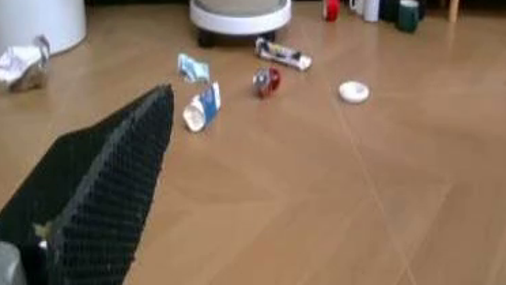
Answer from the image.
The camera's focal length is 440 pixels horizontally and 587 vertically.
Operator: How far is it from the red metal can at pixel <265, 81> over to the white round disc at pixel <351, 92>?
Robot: Approximately 26.8cm.
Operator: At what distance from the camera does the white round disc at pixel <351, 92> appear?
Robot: Roughly 136.8cm.
